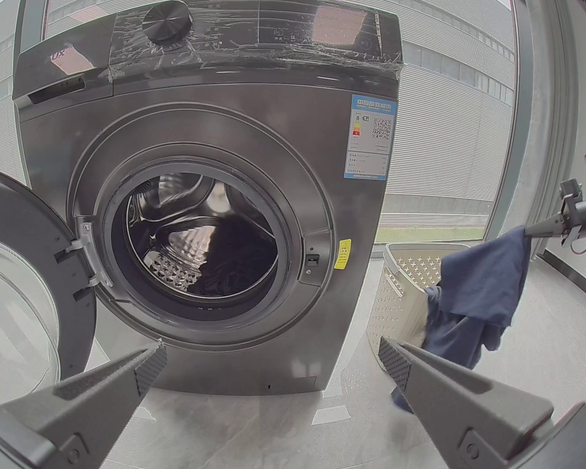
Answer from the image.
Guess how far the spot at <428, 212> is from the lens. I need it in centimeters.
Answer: The spot at <428, 212> sits about 131.6cm away.
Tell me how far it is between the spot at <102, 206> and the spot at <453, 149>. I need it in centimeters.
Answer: Just about 159.7cm.
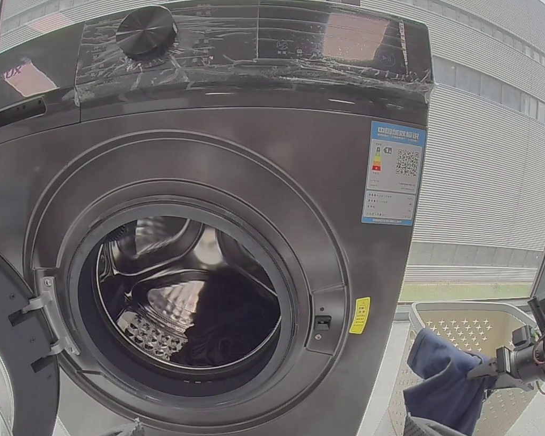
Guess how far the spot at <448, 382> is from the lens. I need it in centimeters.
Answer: The spot at <448, 382> sits about 38.1cm away.
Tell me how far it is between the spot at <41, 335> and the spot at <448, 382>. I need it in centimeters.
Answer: Just about 65.7cm.
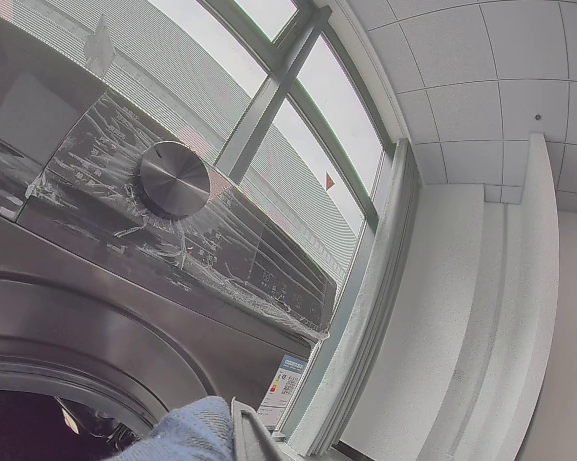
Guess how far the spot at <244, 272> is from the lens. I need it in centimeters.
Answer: The spot at <244, 272> sits about 23.6cm away.
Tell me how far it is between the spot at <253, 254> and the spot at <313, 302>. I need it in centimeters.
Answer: Just about 12.8cm.
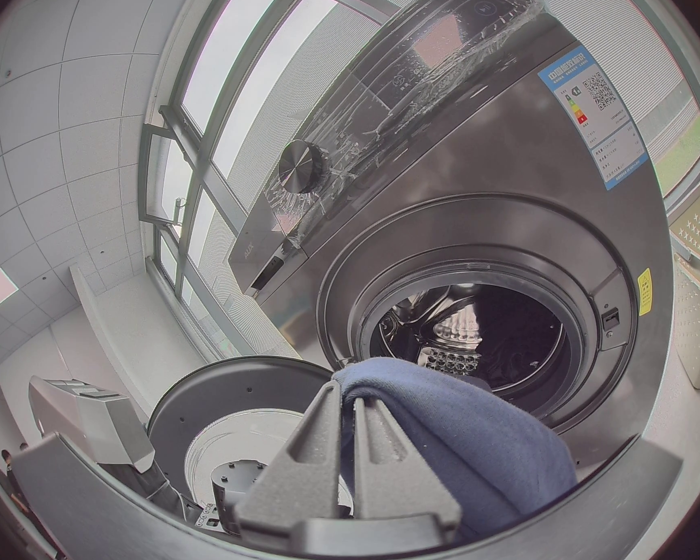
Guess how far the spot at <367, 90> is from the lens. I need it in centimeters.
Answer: The spot at <367, 90> sits about 14.7cm away.
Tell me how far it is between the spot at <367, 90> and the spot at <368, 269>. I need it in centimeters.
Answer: Just about 19.0cm.
